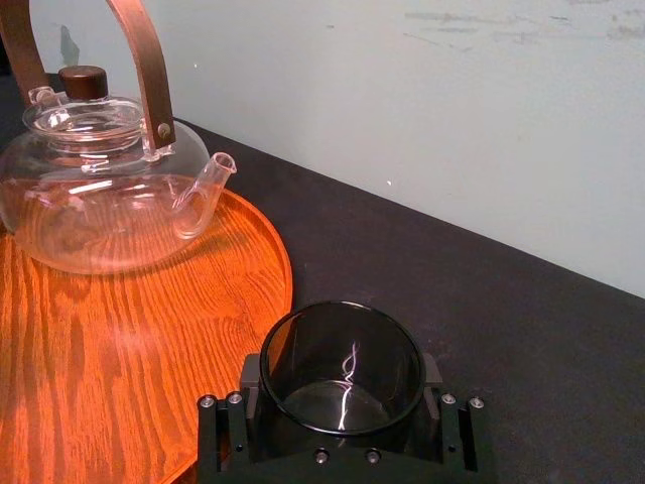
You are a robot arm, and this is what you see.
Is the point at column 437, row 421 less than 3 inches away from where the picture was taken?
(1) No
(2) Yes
(1)
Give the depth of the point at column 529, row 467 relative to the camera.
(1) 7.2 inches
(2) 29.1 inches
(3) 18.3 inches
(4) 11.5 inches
(1)
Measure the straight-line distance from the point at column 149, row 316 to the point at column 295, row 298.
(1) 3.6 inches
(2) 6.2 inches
(1)
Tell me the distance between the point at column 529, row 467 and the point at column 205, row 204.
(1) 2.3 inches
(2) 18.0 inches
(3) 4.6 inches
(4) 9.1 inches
(4)
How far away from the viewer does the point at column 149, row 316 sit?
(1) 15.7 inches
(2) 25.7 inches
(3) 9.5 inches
(3)
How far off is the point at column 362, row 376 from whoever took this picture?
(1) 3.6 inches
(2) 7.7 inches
(2)
